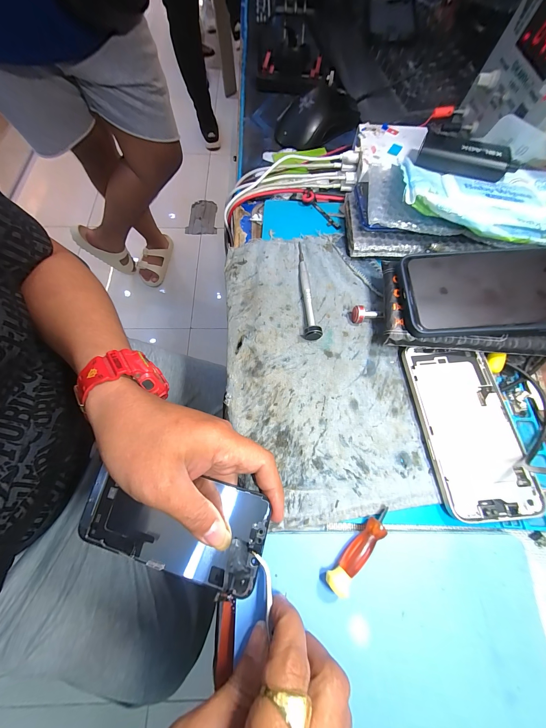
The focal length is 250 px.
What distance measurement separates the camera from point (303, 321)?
259 millimetres

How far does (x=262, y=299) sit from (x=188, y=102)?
2113 mm

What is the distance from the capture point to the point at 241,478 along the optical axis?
0.668ft

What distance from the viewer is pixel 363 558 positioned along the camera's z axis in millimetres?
174

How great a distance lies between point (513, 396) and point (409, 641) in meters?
0.210

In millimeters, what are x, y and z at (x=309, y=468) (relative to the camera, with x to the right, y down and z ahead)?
(30, 84, 201)

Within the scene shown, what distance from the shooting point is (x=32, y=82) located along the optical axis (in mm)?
591

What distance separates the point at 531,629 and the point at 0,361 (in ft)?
1.492

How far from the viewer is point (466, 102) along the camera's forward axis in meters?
0.333

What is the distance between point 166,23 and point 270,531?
222.0cm

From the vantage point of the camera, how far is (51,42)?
1.691 feet

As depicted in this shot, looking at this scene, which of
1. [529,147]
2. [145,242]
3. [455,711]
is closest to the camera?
[455,711]

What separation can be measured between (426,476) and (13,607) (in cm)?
51.5

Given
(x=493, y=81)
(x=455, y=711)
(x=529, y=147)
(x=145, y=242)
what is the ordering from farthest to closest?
(x=145, y=242)
(x=493, y=81)
(x=529, y=147)
(x=455, y=711)

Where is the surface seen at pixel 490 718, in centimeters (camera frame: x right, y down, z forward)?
(13.4, 21.9, 15.5)

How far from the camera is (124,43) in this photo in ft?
1.888

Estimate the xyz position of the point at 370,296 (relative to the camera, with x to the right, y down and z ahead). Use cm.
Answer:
(10.5, -7.3, 27.0)

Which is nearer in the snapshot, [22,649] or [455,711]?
[455,711]

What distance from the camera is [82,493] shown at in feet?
1.238

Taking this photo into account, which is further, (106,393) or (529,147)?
(529,147)

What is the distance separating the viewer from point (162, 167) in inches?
31.90

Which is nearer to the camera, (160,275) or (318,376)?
(318,376)

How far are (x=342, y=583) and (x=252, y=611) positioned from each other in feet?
0.214
